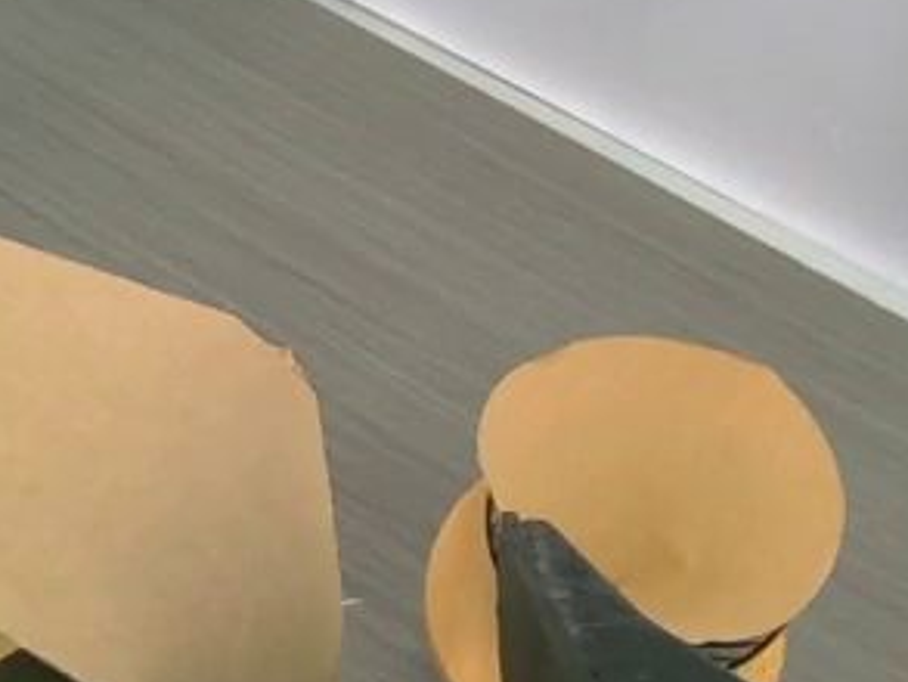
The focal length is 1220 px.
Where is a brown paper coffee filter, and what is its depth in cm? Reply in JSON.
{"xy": [677, 460], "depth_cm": 38.5}
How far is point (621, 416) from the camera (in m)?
0.38
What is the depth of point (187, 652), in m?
0.10
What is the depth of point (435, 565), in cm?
40.4
